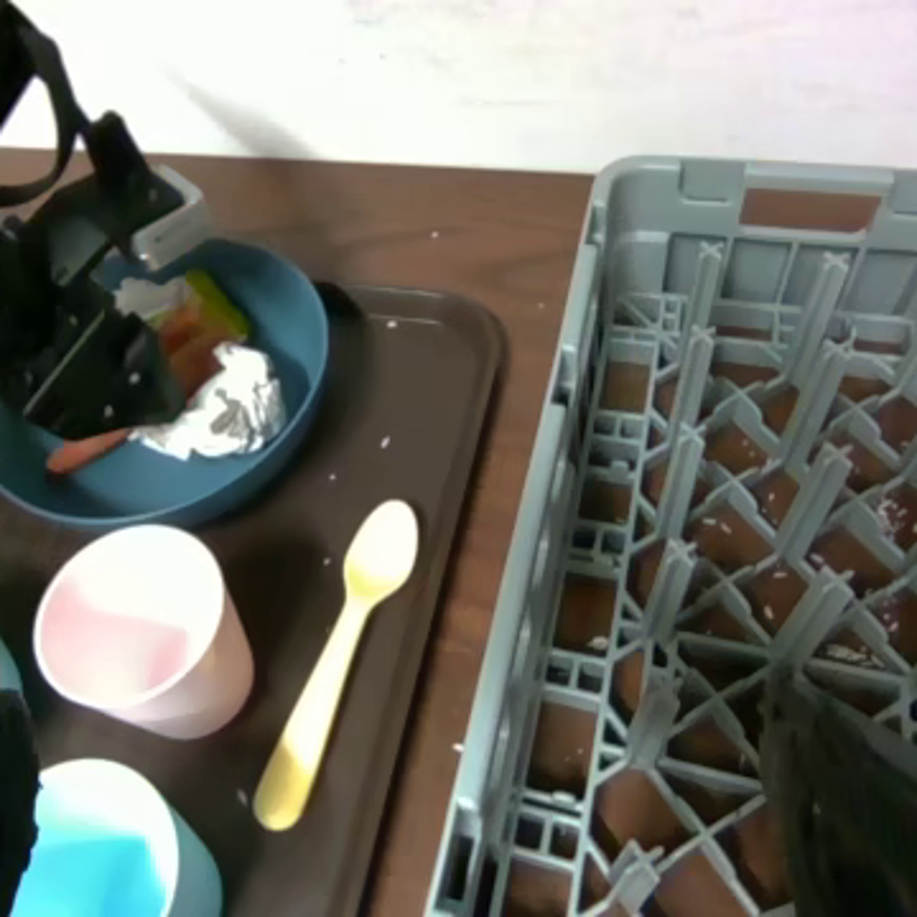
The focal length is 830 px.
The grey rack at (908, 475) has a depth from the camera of 38.3cm.
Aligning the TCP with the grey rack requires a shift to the right.
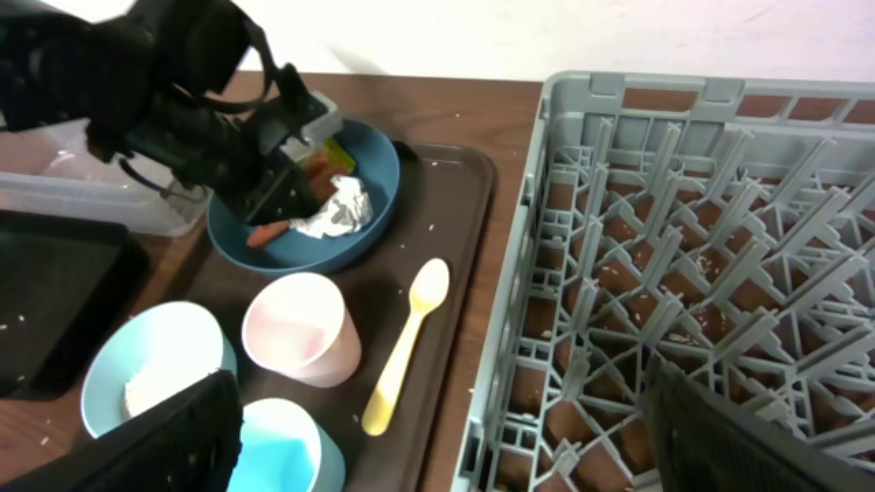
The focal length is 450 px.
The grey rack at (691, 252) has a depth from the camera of 38.2cm.
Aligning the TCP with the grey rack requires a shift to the right.
